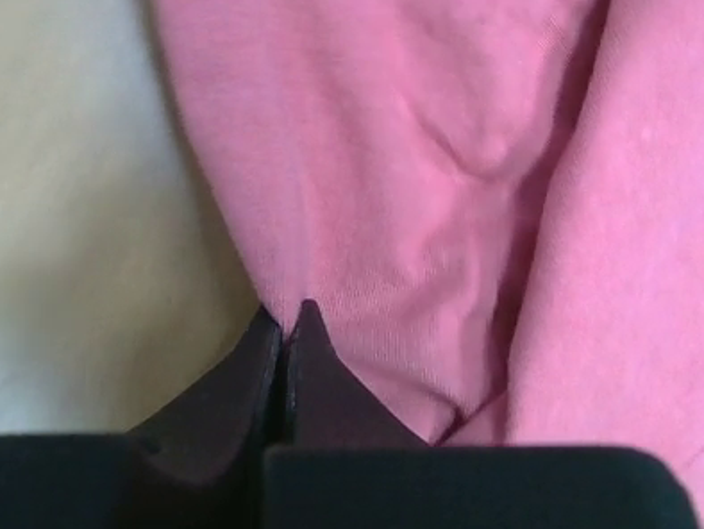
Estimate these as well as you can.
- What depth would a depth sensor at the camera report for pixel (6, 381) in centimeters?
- around 13.8 cm
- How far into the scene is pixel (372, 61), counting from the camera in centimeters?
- around 15.0 cm
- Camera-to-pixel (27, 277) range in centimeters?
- around 13.7 cm
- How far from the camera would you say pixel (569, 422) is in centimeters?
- around 16.2 cm
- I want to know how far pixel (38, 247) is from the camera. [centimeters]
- around 13.7 cm
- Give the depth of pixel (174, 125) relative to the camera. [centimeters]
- around 14.2 cm
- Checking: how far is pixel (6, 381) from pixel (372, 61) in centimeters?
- around 10.1 cm
